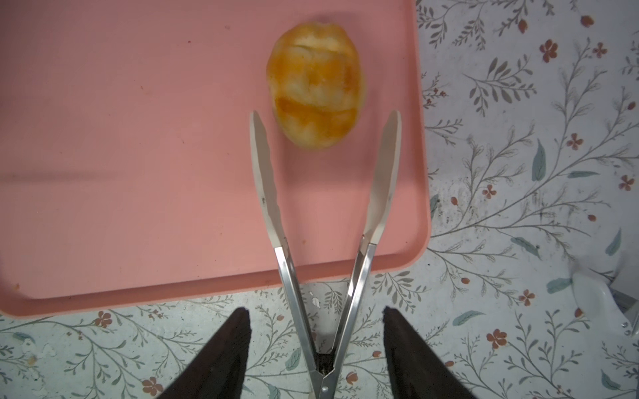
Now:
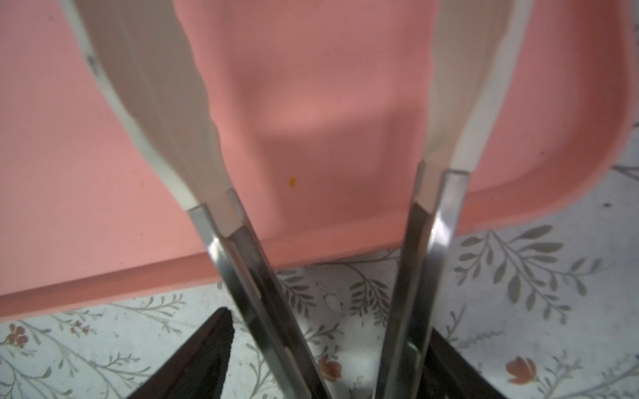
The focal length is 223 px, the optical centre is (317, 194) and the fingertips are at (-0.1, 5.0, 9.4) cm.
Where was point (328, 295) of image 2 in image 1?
[314, 297]
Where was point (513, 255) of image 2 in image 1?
[395, 282]
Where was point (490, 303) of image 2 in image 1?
[385, 303]
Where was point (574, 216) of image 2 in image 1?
[417, 268]
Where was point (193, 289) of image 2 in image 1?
[239, 293]
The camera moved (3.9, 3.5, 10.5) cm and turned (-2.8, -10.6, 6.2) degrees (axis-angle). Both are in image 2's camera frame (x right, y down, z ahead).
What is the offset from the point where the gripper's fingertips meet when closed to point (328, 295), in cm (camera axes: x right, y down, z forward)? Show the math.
Same point in image 1: (314, 297)
Lens distortion: small, but non-square pixels can throw off triangulation
Estimated depth ≈ 10.2 cm
Right of the camera ≈ 0.5 cm
Down from the camera ≈ 4.3 cm
From the fingertips = (right, down, depth) - fingertips = (0.5, 4.3, 10.2) - (-0.1, 5.0, 9.4) = (0.6, -0.7, 0.8) cm
Between the fingers? maybe
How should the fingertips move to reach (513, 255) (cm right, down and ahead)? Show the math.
Same point in image 1: (395, 282)
Lens distortion: small
Corrected for the turn = (395, 282) rotated by (2.8, 10.6, -6.2) degrees = (453, 265)
Parallax in x = 453 - 513 = -60 px
Pixels from centre = 453 - 317 = 136 px
Depth = (focal length × move right - pixels from centre × move ahead) / parallax = (223 × 3.9 - 136 × 10.5) / (-60) = (869.7 - 1428) / (-60) = -558.3 / (-60) = 9.3 cm
Right of the camera ≈ 8.2 cm
Down from the camera ≈ 2.4 cm
From the fingertips = (right, down, depth) - fingertips = (8.2, 2.4, 9.3) - (-0.1, 5.0, 9.4) = (8.3, -2.6, -0.1) cm
Between the fingers? no
